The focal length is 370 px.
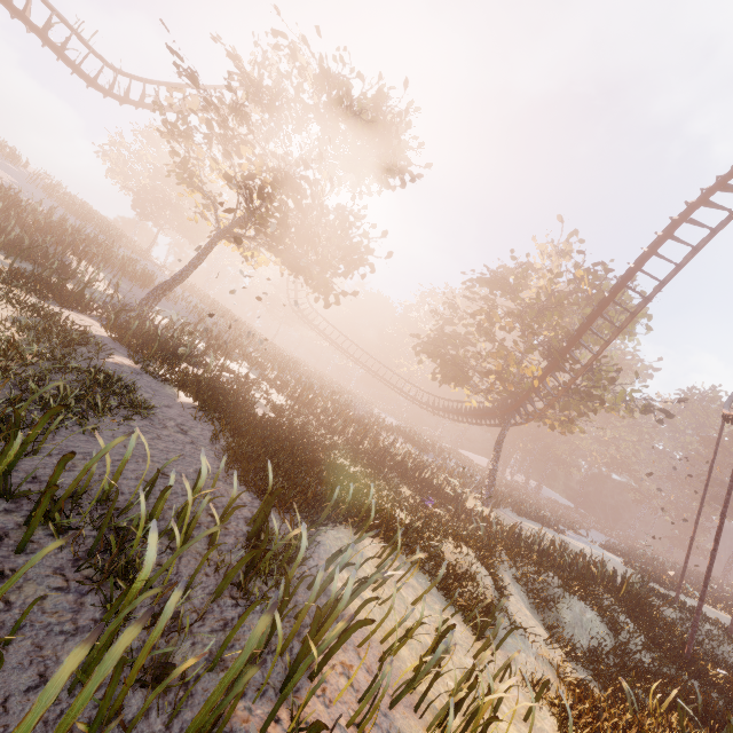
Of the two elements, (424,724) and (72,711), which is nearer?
(72,711)

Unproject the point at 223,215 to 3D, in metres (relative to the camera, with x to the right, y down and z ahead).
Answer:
(-7.69, -8.12, 19.77)

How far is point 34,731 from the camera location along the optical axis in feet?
6.99

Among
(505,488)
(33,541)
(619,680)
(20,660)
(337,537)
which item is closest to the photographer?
(20,660)

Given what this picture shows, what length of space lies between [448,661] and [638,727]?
4.56 m

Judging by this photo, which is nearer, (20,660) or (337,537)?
(20,660)

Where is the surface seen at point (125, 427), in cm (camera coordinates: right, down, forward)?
(-441, 112, 671)

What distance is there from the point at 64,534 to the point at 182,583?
1932 millimetres

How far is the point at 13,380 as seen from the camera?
6070 mm

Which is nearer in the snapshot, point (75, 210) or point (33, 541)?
point (33, 541)

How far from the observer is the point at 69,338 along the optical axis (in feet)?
29.0

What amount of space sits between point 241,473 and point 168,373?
232 inches

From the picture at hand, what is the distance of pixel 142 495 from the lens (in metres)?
3.72

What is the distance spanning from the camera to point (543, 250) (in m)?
30.0

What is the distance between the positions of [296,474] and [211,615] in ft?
17.9

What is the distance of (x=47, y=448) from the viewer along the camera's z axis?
191 inches

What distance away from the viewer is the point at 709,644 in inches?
655

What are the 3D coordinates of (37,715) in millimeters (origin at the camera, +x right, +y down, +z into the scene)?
(-1382, 1464, 1538)

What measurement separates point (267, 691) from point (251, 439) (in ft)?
24.5

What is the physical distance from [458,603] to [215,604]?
687cm

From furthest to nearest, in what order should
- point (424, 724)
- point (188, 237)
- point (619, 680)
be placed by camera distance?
point (188, 237)
point (619, 680)
point (424, 724)

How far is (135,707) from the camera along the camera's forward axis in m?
2.53

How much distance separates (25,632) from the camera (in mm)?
2605
